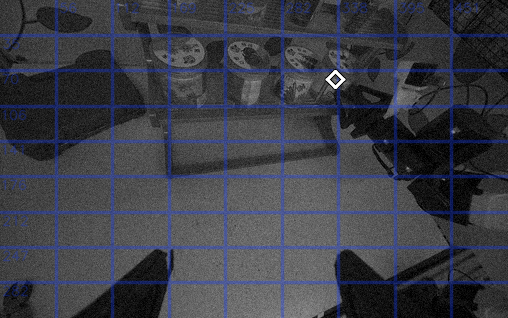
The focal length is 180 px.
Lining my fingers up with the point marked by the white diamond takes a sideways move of 18cm to the right.
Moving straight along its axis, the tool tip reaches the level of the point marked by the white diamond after 35cm.
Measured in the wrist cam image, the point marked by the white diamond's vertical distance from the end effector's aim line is 6cm up.
